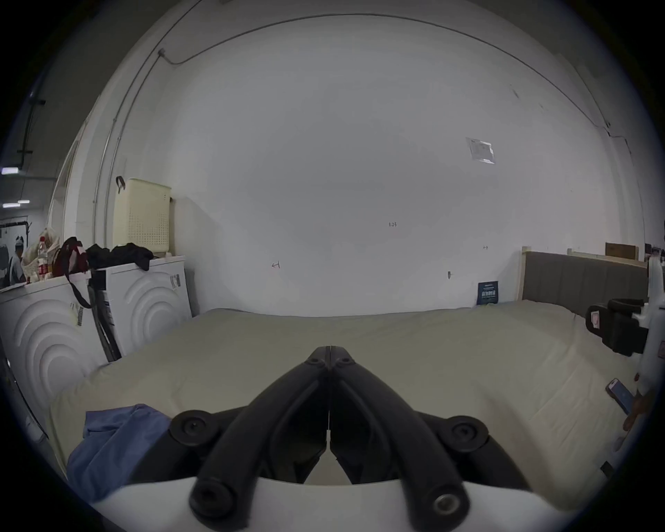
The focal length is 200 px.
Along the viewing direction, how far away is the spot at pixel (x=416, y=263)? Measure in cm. The depth is 101.0 cm.
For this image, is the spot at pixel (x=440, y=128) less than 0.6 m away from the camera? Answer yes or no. no
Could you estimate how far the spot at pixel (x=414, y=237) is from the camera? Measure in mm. The spot at pixel (x=414, y=237) sits about 994 mm away.
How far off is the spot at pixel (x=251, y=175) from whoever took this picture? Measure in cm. Somewhere near 102.5 cm.
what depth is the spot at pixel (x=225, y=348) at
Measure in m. The depth is 0.616 m.
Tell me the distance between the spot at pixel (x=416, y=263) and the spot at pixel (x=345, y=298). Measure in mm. 430 mm
